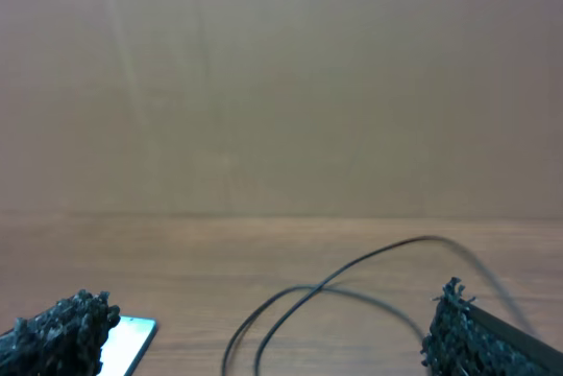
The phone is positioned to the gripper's left.
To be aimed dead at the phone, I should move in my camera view down.
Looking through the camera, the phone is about 422 mm away.
